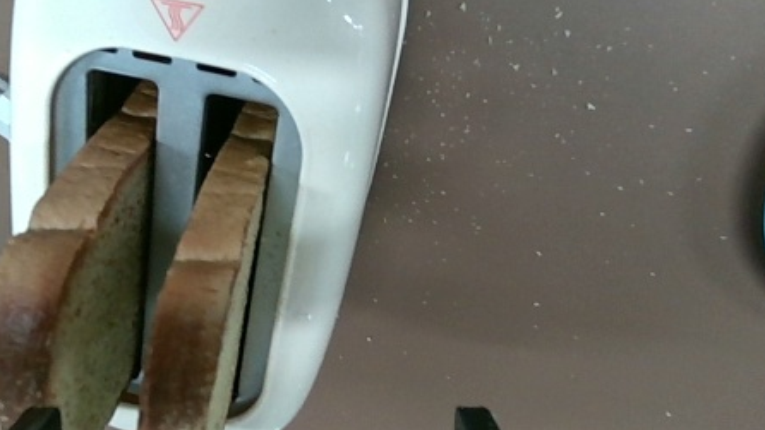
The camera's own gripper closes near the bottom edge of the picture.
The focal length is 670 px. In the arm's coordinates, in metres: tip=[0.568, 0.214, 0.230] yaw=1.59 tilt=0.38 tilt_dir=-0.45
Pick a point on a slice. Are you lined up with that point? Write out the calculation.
Slice: at (191, 358)
Going straight down, the gripper lands at: (311, 257)
Offset right in the image ~ -0.019 m
Offset up in the image ~ 0.011 m, ignoring height (the point only appears below the landing spot because of the viewpoint)
Image right, in the arm's axes = (cos(yaw), sin(yaw)) = (cos(1.59), sin(1.59)) = (-0.019, 1.000)
Image up, in the arm's axes = (-sin(yaw), cos(yaw)) = (-1.000, -0.019)
Move = offset right * image right + offset up * image up = -0.019 * (-0.019, 1.000) + 0.011 * (-1.000, -0.019) = (-0.011, -0.019) m
New position = tip + move = (0.568, 0.214) + (-0.011, -0.019) = (0.557, 0.195) m
Distance to move = sqrt((-0.011)**2 + (-0.019)**2) = 0.022 m
Lined up (within 0.02 m)? 0.022 >= 0.02, so no
